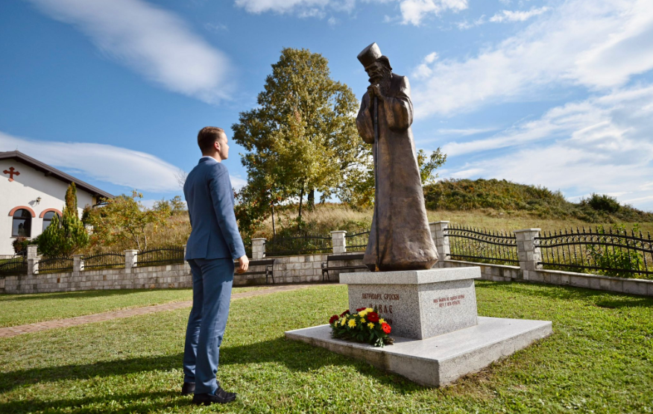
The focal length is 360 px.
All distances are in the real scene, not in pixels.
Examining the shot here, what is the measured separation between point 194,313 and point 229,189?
1088 mm

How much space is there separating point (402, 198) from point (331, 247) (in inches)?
424

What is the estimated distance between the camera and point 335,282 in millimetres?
13625

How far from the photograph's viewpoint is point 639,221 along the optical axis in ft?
76.0

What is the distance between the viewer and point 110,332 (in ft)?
19.8

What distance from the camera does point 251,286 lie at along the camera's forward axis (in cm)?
1406

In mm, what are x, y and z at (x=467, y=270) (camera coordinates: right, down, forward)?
(1771, 794, 4504)

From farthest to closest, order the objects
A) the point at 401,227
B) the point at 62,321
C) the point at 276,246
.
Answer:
1. the point at 276,246
2. the point at 62,321
3. the point at 401,227

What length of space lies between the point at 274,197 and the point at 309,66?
12.5 m

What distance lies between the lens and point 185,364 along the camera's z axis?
302 cm

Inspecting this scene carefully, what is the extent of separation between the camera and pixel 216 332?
2795mm

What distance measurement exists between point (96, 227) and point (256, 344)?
824 inches

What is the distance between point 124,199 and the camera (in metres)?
20.9

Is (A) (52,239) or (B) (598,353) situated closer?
(B) (598,353)

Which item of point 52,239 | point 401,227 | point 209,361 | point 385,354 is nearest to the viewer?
point 209,361

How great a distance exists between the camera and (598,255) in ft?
28.3

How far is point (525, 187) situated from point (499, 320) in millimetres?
30727

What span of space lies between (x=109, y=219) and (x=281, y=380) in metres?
19.9

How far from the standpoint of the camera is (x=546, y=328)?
174 inches

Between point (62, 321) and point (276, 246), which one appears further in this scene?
point (276, 246)

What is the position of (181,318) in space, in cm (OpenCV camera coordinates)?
(-286, 219, 708)

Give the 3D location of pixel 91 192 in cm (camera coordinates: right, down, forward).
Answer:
(-1906, -121, 2911)

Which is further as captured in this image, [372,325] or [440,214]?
[440,214]
